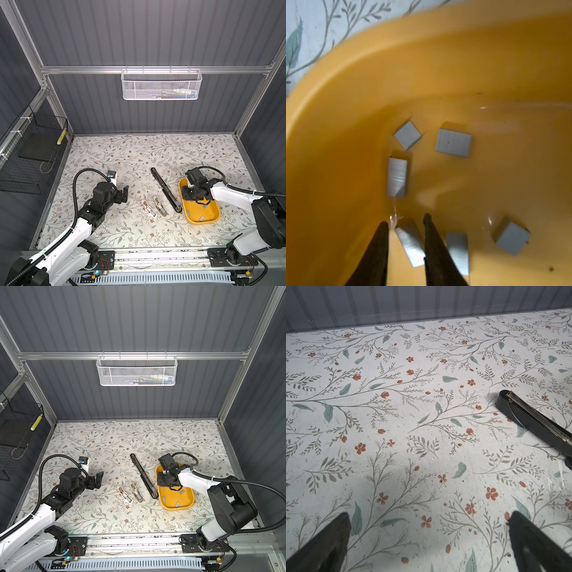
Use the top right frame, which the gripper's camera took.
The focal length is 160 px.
The staples at pixel 410,244 lies roughly 0.7 in from the fingertips.
